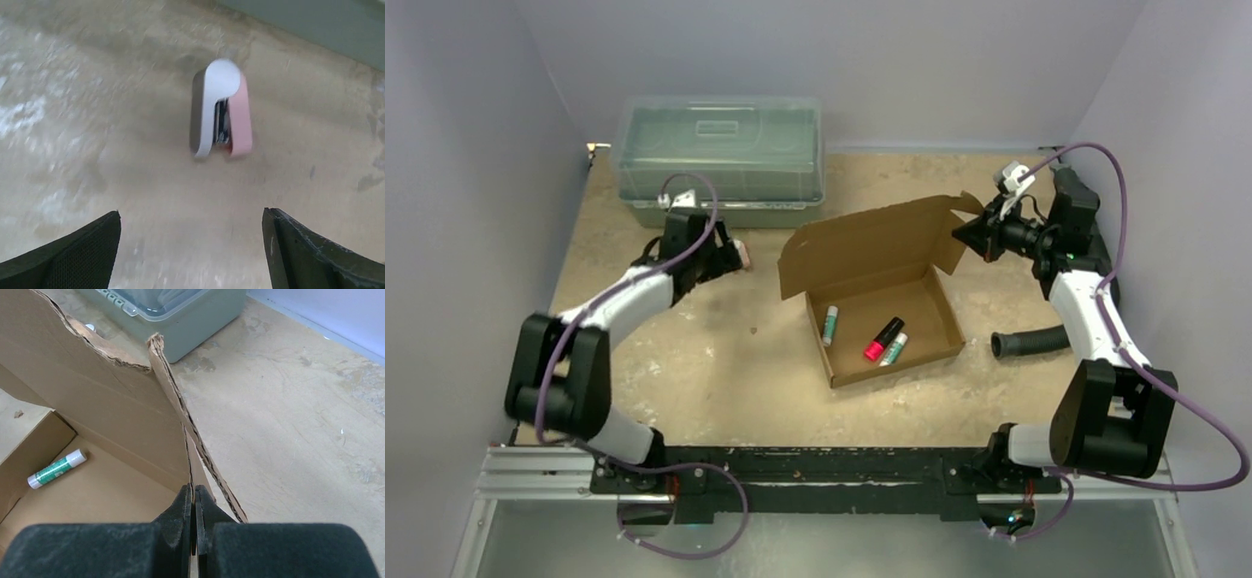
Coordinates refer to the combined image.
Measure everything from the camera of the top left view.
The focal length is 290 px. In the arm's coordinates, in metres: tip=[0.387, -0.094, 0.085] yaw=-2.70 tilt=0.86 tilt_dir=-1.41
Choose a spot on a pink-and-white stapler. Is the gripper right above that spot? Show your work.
Pink-and-white stapler: at (221, 108)
Spot straight below the gripper: (169, 194)
Gap right in the picture ≈ 0.031 m
Gap up in the picture ≈ 0.061 m
Picture right, in the arm's axes = (cos(yaw), sin(yaw)) = (cos(-2.70), sin(-2.70)) = (-0.904, -0.427)
Picture up, in the arm's axes = (-sin(yaw), cos(yaw)) = (0.427, -0.904)
Move = gap right × picture right + gap up × picture up = 0.031 × (-0.904, -0.427) + 0.061 × (0.427, -0.904) = (-0.002, -0.068) m
Target = tip + move = (0.387, -0.094) + (-0.002, -0.068) = (0.385, -0.162) m
Distance to move = √((-0.002)² + (-0.068)²) = 0.068 m
Lined up (within 0.02 m)? 0.068 ≥ 0.02, so no
